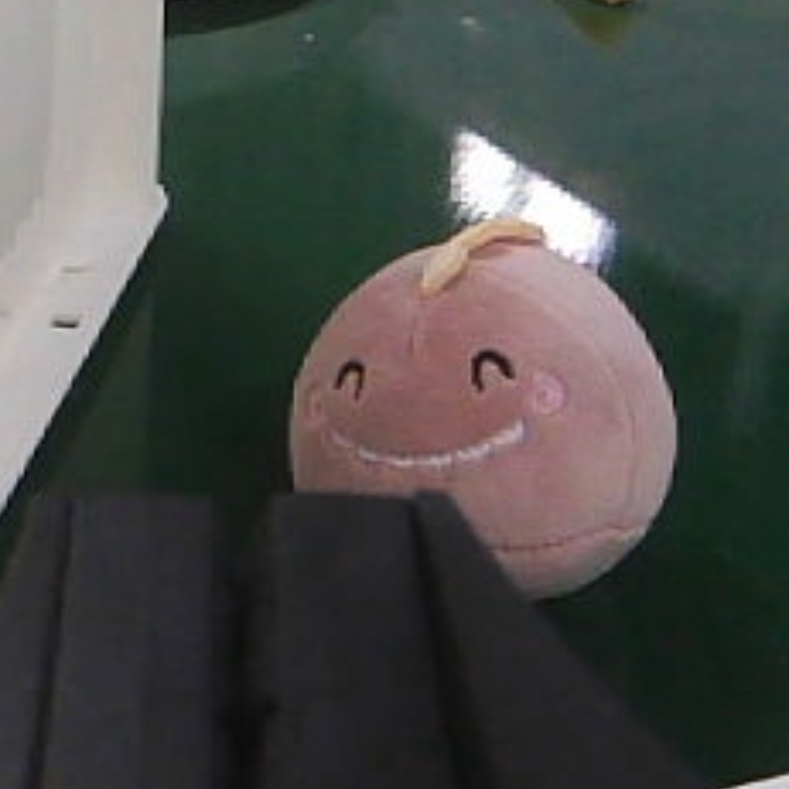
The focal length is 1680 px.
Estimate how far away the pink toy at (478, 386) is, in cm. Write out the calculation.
True size ≈ 7.7 cm
Edge pixels: (330, 318), (668, 474)
Apparent size = √((668 − 330)² + (474 − 318)²) = 372 px
Distance = focal length × true size ÷ apparent size = 1680 × 7.7 ÷ 372 = 34.8 cm
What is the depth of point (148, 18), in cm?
51.0
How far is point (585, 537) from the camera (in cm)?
34.3
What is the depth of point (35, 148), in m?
0.487
